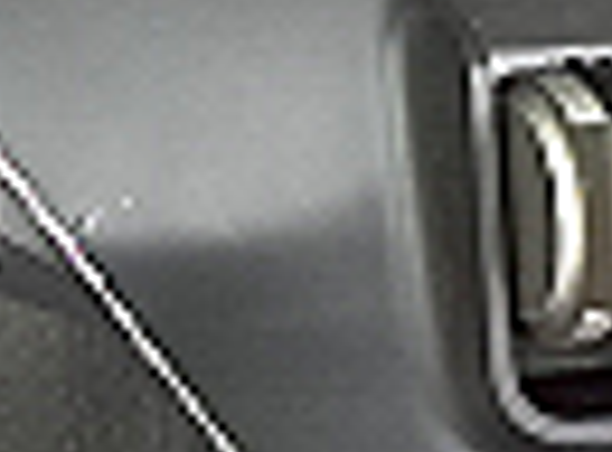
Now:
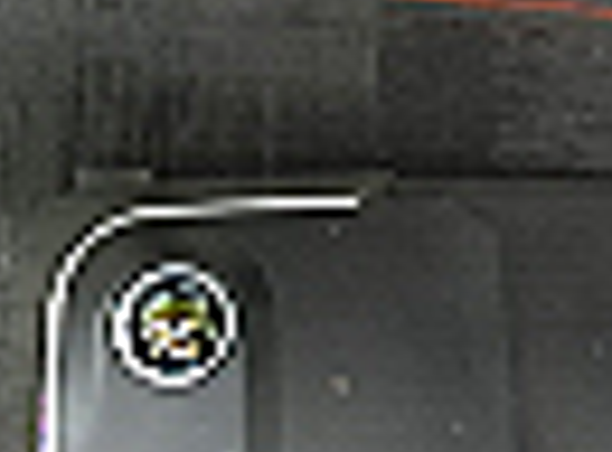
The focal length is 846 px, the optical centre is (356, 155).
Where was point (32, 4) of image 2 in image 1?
out of view
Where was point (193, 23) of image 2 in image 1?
out of view
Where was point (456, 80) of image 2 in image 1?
out of view
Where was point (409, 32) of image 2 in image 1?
out of view
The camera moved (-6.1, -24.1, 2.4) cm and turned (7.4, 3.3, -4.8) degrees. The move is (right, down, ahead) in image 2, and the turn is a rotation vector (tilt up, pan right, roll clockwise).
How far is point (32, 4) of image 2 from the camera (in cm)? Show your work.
In image 1: out of view, so can't triangulate
Depth: about 64.7 cm
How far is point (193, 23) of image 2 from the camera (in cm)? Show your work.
In image 1: out of view, so can't triangulate
Depth: about 68.6 cm
